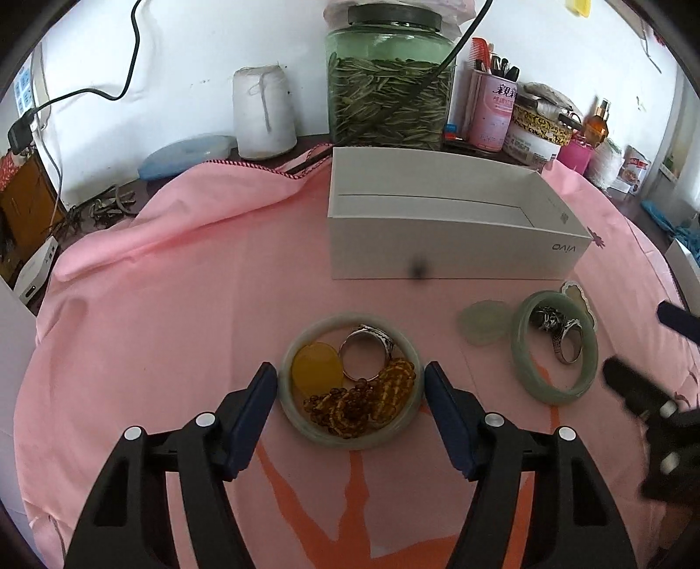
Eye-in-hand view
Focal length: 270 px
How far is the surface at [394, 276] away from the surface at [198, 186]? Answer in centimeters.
15.7 centimeters
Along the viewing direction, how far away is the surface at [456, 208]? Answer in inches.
8.2 inches
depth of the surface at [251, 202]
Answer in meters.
0.183 meters
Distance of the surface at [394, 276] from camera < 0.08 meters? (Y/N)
N
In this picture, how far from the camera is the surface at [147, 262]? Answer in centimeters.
17.4 centimeters
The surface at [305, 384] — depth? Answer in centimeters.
11.6 centimeters
